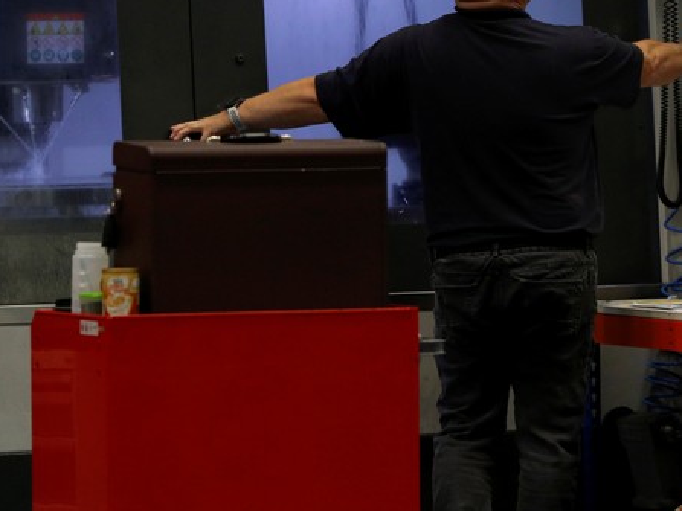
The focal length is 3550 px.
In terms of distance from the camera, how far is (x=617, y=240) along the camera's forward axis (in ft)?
33.6

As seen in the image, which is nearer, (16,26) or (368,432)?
(368,432)

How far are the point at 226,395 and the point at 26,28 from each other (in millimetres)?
3666

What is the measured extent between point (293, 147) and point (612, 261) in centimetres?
387

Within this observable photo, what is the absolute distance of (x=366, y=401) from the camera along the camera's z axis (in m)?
6.36

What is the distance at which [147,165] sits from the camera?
6315 millimetres

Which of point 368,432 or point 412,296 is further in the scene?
point 412,296

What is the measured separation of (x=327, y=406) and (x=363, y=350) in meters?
0.12

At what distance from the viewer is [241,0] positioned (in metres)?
9.87

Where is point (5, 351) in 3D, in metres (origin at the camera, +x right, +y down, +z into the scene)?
(-0.91, 0.26, 9.56)

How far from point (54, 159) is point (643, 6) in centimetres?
179

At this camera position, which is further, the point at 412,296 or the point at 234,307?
the point at 412,296

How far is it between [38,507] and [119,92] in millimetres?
2994

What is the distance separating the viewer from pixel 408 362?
21.0 ft

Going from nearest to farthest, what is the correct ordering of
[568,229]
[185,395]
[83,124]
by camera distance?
[185,395], [568,229], [83,124]

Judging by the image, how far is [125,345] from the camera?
6136 mm

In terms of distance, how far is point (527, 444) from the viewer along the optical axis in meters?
8.53

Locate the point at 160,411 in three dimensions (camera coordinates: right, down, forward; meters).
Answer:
(-0.31, 0.27, 6.17)

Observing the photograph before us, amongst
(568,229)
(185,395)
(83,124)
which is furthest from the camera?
(83,124)

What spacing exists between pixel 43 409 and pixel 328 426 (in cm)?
74

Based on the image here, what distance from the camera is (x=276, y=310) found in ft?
20.9

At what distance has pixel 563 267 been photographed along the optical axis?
8.29 meters

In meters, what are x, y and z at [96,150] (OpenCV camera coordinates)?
(-0.68, -0.29, 9.83)
